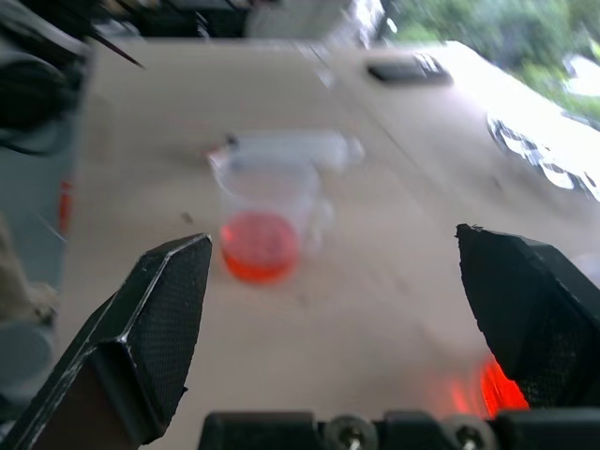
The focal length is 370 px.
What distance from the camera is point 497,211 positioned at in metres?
0.405

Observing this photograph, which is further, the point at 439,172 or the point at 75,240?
the point at 439,172

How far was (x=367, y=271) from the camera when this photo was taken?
324 millimetres

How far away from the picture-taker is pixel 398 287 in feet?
1.027

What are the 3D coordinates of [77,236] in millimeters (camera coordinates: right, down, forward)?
(-188, 11, 317)

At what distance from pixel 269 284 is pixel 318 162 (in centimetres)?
18.7

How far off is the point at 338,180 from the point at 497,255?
33.7 centimetres

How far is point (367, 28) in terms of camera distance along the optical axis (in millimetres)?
953

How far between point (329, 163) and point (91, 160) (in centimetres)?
26.3

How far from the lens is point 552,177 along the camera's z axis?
43.8 cm

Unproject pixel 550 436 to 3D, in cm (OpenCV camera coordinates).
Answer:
(3.4, 2.9, 4.9)

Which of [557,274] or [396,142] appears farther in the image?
[396,142]

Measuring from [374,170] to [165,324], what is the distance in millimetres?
397

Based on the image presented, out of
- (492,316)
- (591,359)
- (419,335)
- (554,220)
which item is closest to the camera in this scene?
(591,359)

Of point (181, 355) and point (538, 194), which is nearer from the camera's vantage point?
point (181, 355)

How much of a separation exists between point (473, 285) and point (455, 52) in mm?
836

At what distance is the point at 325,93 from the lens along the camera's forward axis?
58.0 cm

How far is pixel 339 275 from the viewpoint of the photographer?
31.8 centimetres

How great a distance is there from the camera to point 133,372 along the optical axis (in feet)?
0.205

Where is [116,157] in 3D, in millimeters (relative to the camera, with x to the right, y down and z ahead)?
(-195, -73, 402)

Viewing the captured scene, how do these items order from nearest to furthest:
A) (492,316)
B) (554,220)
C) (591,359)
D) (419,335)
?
(591,359) < (492,316) < (419,335) < (554,220)

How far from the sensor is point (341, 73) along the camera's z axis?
0.641 meters

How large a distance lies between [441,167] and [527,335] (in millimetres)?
418
